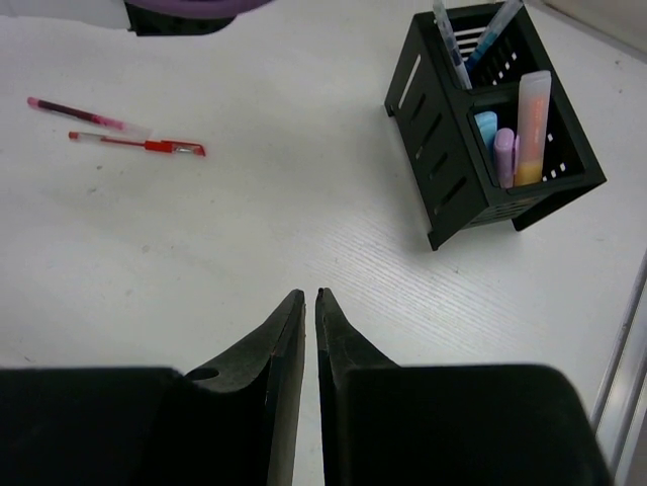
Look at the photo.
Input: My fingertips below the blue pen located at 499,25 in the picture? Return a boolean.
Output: True
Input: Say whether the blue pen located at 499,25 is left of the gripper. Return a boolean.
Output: False
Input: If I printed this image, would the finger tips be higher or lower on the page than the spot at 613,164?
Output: Lower
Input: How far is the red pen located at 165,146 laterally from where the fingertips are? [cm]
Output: Left by 16.9 centimetres
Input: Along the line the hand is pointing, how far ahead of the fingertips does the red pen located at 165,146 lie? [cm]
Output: Approx. 28.3 centimetres
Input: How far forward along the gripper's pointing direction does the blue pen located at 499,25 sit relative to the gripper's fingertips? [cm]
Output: Approx. 29.9 centimetres
